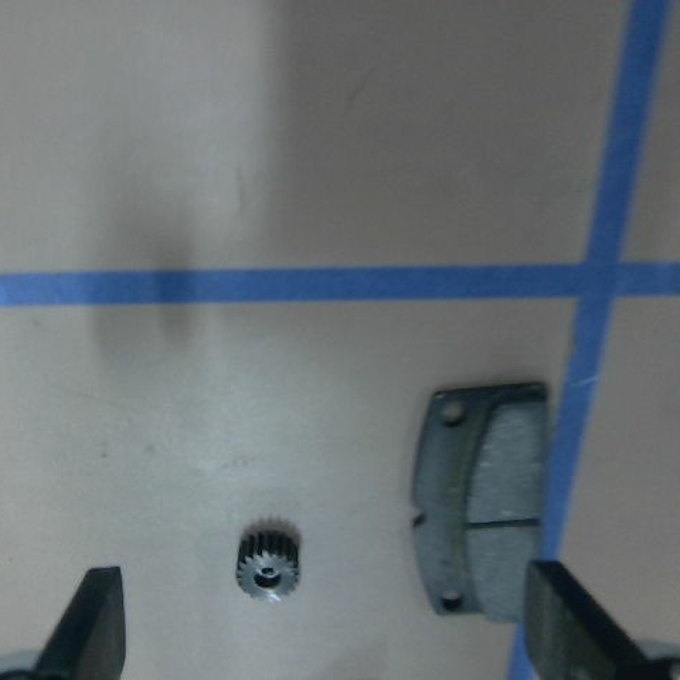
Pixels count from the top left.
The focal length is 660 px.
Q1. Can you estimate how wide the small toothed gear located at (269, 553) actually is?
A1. 0.020 meters

